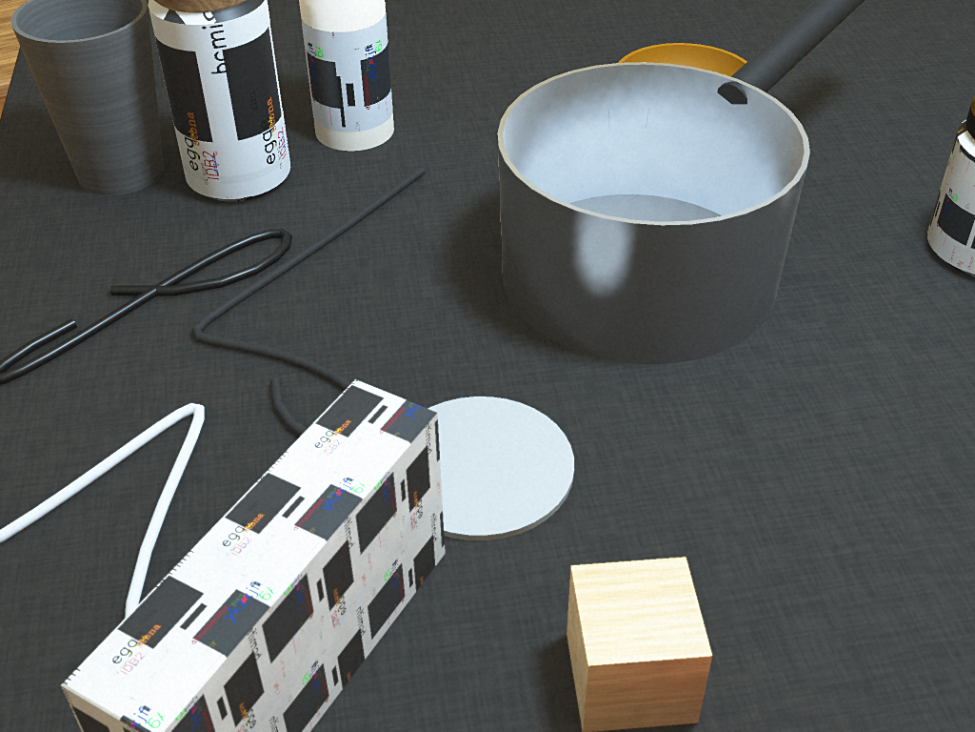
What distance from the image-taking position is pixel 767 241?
0.608 metres

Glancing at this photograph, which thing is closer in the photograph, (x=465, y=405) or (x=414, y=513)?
(x=414, y=513)

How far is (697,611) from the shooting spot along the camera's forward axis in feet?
1.506

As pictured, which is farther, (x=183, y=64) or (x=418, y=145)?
(x=418, y=145)

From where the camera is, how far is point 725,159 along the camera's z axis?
714 millimetres

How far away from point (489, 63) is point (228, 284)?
0.320m

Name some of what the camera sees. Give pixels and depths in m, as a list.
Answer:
- cup (97, 87): 0.708 m

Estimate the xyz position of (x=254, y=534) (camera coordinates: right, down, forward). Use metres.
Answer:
(-0.087, 0.063, 0.431)

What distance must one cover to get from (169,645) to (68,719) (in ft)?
0.387

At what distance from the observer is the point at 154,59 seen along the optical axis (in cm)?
91.0

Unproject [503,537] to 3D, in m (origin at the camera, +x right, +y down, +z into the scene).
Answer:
(0.007, 0.081, 0.548)

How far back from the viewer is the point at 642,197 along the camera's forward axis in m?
0.753

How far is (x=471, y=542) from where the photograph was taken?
54.7 cm

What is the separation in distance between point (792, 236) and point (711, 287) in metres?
0.146

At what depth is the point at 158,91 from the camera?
34.30 inches

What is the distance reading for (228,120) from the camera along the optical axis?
2.346 feet

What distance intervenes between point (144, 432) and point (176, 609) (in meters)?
0.208

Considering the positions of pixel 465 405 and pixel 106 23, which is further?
pixel 106 23
